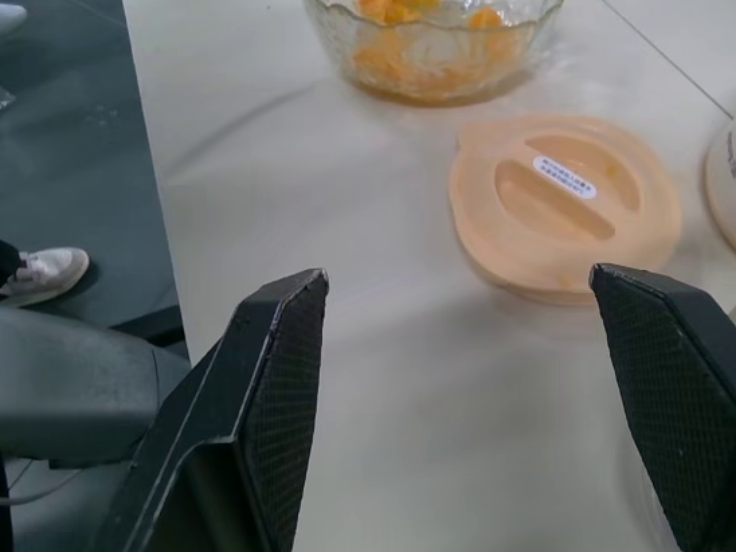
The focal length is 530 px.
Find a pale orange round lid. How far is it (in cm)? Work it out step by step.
Location: (558, 195)
Edge pixels: (453, 209), (680, 209)
Apparent size = 680 − 453 = 227 px
Real size ≈ 12.2 cm
Distance from the camera = focal length × real size ÷ apparent size = 530 × 12.2 ÷ 227 = 28.5 cm
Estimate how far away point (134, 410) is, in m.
0.382
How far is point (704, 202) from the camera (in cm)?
31.8
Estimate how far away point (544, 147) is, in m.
0.303
